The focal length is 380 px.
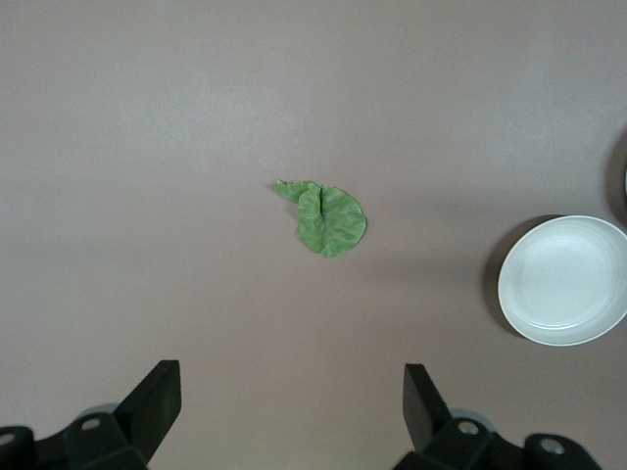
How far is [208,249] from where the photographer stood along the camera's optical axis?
0.588m

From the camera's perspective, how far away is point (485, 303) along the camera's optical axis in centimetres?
58.0

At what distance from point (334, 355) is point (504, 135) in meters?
0.416

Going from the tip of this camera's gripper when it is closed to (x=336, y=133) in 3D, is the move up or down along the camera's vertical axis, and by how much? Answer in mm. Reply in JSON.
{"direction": "up", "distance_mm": 213}

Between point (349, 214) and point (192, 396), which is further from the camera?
point (192, 396)

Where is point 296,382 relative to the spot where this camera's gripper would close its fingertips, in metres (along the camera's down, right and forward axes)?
(0.174, -0.023, 0.461)

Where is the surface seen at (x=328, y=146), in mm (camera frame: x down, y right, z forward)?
(-134, 17, 547)

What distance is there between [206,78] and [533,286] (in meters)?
0.565

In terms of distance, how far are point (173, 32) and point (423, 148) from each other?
387mm

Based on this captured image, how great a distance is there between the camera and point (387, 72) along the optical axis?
0.523 meters

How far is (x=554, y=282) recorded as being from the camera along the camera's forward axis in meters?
0.557

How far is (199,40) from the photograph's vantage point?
1.731 feet

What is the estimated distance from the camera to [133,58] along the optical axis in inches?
21.14

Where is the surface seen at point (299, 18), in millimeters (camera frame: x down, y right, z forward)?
(-302, -24, 515)

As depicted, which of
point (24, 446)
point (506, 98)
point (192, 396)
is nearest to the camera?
point (24, 446)

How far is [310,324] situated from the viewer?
604 mm

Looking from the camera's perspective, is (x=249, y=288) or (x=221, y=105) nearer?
(x=221, y=105)

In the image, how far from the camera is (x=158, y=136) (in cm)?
55.7

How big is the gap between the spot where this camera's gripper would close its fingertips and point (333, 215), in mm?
406

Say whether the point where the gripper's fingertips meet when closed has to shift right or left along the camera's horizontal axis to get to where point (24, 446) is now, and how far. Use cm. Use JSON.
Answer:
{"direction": "left", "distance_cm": 6.4}

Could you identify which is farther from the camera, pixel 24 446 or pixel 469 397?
pixel 469 397

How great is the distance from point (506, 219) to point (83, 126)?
2.102 ft

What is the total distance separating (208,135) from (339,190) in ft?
0.682

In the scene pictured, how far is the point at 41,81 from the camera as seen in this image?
0.550 m

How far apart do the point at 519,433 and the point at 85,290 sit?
0.750 m

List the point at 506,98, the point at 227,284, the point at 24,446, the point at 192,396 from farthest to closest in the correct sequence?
the point at 192,396
the point at 227,284
the point at 506,98
the point at 24,446

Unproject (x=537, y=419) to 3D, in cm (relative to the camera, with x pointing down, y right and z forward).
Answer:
(29.5, 36.0, 61.4)
